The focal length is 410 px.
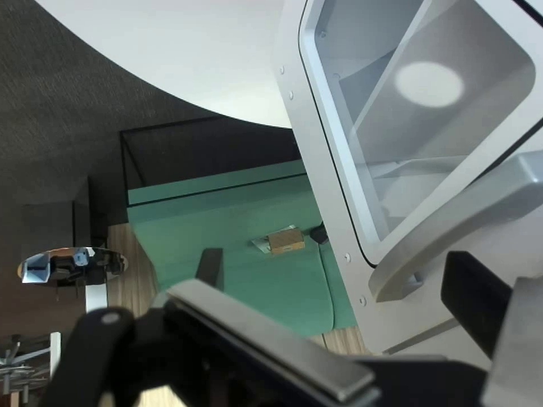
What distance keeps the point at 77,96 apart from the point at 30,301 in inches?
85.86

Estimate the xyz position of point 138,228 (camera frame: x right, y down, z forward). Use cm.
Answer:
(-47.4, 9.0, 146.6)

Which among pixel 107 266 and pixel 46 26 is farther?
pixel 107 266

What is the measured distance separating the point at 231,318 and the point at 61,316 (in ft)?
12.718

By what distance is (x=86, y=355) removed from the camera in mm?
89

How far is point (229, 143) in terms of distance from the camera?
6.172 ft

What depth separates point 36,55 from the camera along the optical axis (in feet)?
4.084

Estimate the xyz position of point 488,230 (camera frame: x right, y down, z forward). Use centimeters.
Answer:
(9.0, 1.1, 17.5)

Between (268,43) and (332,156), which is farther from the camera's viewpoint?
(268,43)

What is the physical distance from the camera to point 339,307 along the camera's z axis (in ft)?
6.323

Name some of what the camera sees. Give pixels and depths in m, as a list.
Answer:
- grey handle (459, 217): 0.158 m

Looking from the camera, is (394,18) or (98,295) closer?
(394,18)

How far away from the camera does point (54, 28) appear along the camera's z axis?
1.181 m

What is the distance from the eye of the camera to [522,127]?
15.6 centimetres

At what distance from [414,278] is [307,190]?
4.396 ft

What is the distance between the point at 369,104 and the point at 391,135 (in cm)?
3.5

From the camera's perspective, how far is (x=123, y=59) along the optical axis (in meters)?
0.449

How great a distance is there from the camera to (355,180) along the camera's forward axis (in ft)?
0.969
